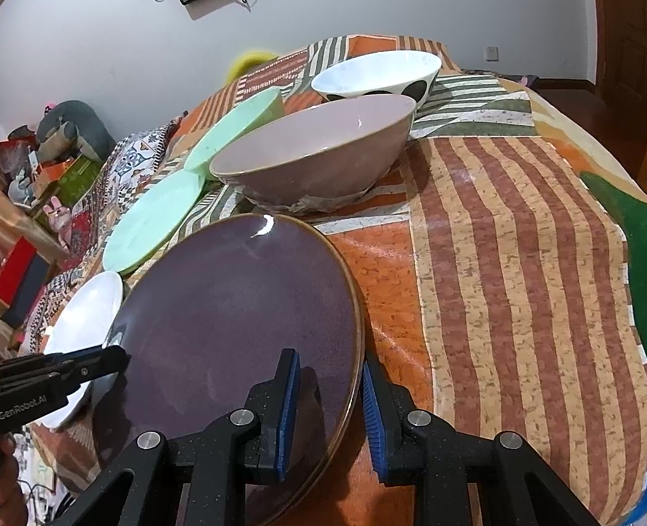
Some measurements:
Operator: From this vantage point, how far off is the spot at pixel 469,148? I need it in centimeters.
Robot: Around 19.6 cm.
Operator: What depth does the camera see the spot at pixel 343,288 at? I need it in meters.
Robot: About 0.135 m.
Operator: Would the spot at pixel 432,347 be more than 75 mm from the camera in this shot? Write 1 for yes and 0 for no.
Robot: 1
